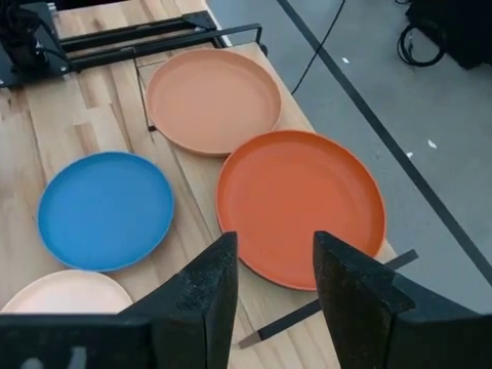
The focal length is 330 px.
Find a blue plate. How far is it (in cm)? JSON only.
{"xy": [108, 201], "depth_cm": 53.1}
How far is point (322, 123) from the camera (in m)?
1.81
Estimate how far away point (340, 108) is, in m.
1.88
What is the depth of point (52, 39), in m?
0.64
